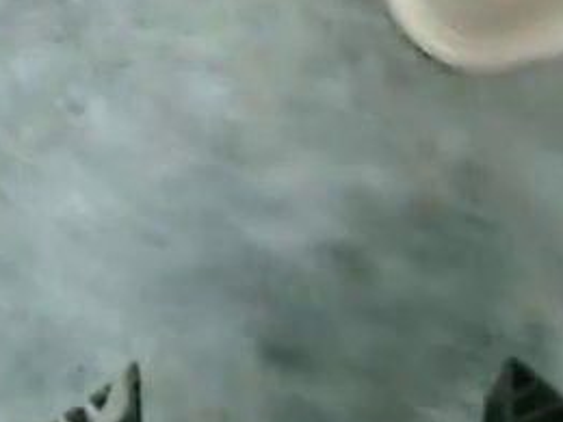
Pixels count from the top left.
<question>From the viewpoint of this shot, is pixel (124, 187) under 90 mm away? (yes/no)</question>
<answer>No</answer>
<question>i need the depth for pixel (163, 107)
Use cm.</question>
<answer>18.7 cm</answer>
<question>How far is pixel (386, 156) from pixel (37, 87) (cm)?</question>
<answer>6.8 cm</answer>
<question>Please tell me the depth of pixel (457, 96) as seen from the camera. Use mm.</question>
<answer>189 mm</answer>
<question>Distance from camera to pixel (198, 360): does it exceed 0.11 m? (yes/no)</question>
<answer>Yes</answer>
